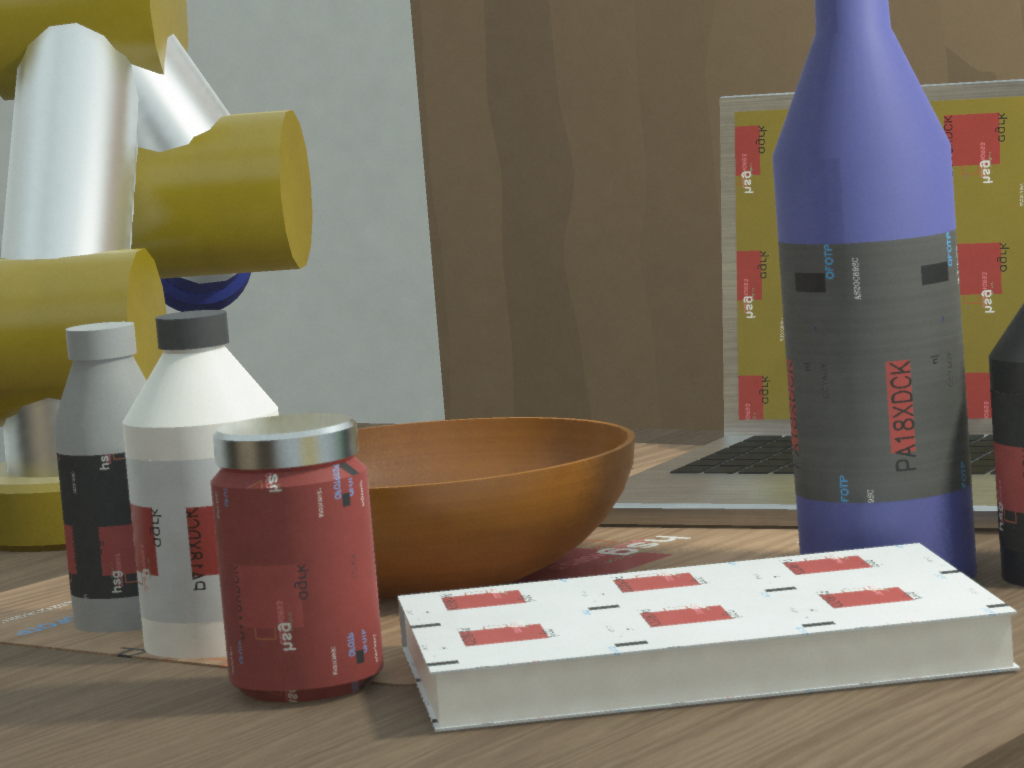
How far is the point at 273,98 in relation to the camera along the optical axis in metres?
4.20

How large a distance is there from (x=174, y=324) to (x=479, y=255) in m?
0.78

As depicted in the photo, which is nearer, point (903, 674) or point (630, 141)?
point (903, 674)

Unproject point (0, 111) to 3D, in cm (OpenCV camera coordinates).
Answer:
(-64.5, -34.4, 399.1)

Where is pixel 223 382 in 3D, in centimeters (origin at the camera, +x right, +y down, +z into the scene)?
(-12.0, -0.1, 131.7)

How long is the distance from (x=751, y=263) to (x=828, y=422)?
1.285ft

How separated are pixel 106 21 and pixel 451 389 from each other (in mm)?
493

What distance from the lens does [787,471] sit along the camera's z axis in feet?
5.21

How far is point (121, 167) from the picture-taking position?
5.503 ft

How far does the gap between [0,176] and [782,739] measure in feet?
9.86

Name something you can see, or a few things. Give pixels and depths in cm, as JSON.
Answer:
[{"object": "bottle", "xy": [99, 476], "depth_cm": 137.7}, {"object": "bowl", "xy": [487, 510], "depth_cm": 135.4}]

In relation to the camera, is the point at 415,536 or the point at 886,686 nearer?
the point at 886,686

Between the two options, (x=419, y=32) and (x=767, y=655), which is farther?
(x=419, y=32)

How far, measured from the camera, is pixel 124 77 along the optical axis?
5.576 ft

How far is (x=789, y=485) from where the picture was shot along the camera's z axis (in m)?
1.55

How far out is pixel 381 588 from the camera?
1.39m

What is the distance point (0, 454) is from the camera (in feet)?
13.20

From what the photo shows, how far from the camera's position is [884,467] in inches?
52.39
